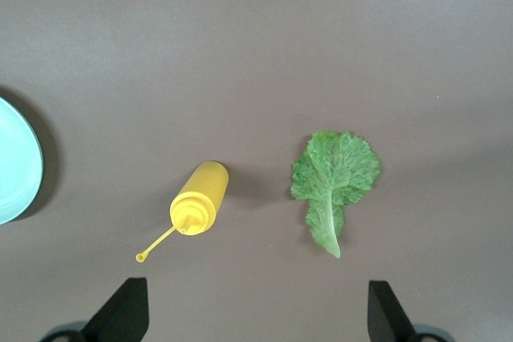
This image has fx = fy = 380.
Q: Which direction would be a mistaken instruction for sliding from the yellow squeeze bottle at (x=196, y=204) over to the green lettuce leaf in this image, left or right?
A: Left
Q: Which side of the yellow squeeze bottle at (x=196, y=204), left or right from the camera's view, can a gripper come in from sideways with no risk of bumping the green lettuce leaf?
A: Left
